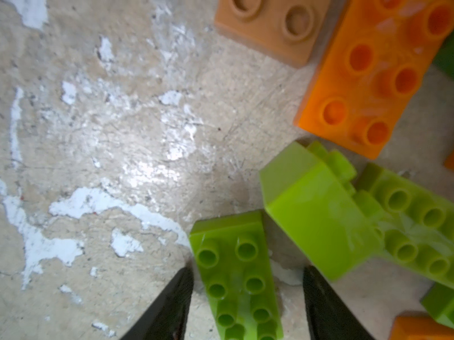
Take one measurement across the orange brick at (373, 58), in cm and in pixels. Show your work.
Physical span ≈ 3.0 cm
Opposite edges: (332, 38), (421, 82)
Span in the image = √((421 - 332)² + (82 - 38)²) = 99 px
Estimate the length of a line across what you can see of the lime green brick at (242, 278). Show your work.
Physical span ≈ 2.9 cm
Opposite edges: (204, 285), (271, 274)
Span in the image = √((271 - 204)² + (285 - 274)²) = 68 px
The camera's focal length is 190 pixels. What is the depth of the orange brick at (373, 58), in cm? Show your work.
Distance = focal length × physical span / span in the image = 190 × 3.0 / 99 = 5.8 cm
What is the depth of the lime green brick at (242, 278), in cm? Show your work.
Distance = focal length × physical span / span in the image = 190 × 2.9 / 68 = 8.1 cm
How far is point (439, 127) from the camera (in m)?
0.08
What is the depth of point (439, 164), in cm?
8.1
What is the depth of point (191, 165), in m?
0.08
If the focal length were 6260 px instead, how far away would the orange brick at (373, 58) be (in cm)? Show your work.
Distance = focal length × physical span / span in the image = 6260 × 3.0 / 99 = 189.7 cm
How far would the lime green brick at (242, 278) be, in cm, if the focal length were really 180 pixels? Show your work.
Distance = focal length × physical span / span in the image = 180 × 2.9 / 68 = 7.7 cm
